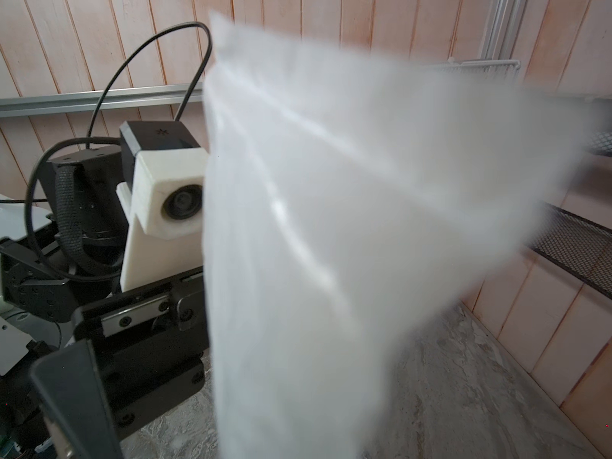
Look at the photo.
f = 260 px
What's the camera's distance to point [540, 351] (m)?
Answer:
It's roughly 0.474 m from the lens.
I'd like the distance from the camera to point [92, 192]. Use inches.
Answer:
Roughly 5.5 in.
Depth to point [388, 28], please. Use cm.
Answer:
Somewhere near 46.5 cm.
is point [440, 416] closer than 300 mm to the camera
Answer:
no
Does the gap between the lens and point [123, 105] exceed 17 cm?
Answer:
yes
